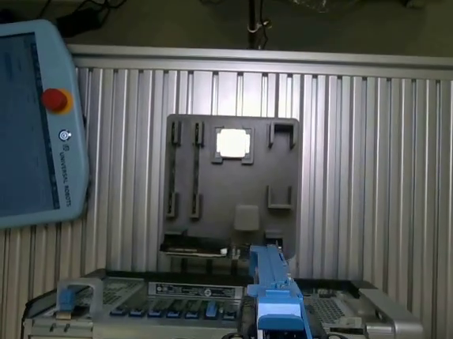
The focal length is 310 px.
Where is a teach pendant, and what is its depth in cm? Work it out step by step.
Pixel: (36, 126)
Opposite edges: (44, 20), (44, 223)
Apparent size = 223 - 20 = 203 px
Physical size ≈ 29.5 cm
Depth = focal length * physical size / apparent size = 310 * 29.5 / 203 = 45.0 cm
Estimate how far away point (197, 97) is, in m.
0.49
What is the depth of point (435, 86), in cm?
49.8
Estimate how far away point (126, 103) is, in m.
0.49
